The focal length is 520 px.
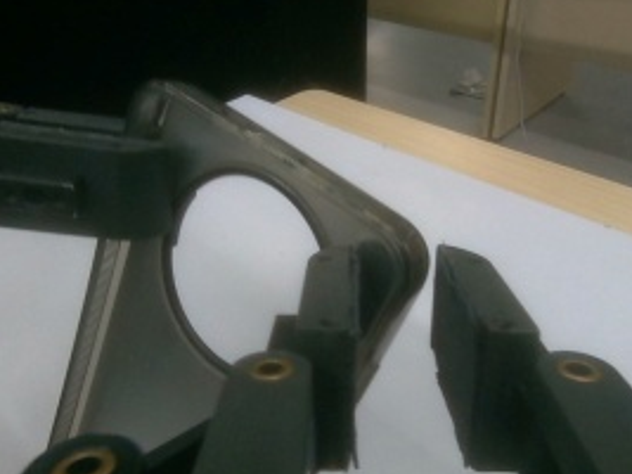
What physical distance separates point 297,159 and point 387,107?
2.044m

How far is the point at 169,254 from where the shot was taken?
0.454 ft

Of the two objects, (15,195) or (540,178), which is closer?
(15,195)

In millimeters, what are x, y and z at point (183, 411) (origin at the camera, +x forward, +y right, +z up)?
(146, -37, -49)

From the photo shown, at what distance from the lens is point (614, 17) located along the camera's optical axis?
1.358 m

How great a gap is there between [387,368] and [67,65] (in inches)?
40.04

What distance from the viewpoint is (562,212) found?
1.203 feet

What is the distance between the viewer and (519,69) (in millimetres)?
1622

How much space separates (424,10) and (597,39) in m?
0.581

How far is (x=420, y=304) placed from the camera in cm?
30.7

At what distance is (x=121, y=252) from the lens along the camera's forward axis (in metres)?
0.142

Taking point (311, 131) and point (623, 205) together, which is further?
point (311, 131)

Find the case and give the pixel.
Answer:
[140,359]

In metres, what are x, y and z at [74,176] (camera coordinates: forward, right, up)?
(0.118, -0.053, 0.013)

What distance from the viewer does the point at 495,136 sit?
5.818ft

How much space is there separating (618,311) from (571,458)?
10.77 inches

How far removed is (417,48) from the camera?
2.592 meters

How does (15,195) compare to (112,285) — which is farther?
(112,285)
